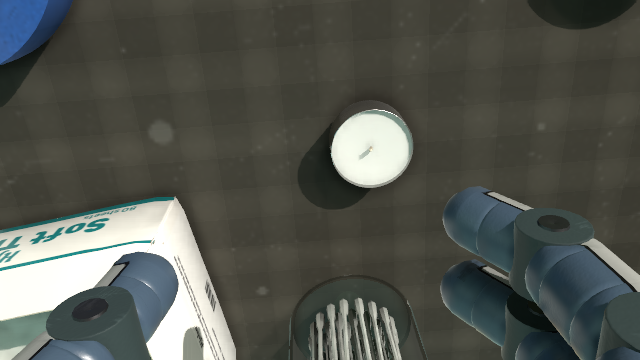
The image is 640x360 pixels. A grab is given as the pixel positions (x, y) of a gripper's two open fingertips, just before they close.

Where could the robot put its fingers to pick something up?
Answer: [[309, 163], [429, 117]]

